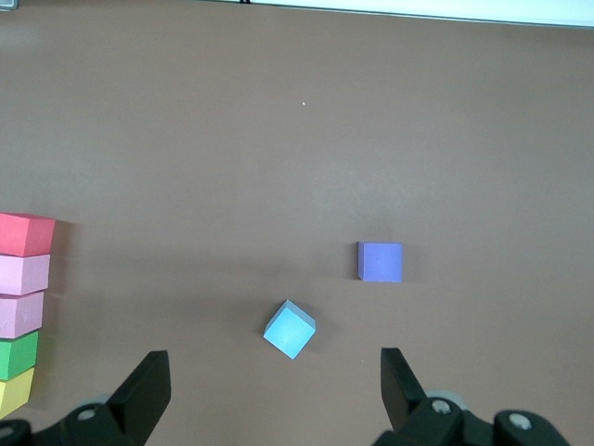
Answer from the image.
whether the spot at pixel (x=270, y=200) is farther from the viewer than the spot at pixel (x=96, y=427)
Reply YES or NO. YES
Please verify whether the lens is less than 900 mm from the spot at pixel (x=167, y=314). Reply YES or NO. YES
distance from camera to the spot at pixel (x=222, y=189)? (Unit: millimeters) I'd estimate 617 mm.
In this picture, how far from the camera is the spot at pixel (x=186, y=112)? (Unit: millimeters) Around 617 mm.
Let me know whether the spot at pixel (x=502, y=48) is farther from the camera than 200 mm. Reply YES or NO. YES
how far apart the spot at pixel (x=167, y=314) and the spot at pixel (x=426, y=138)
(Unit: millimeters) I get 539 mm.
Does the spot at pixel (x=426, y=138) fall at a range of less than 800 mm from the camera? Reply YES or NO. YES
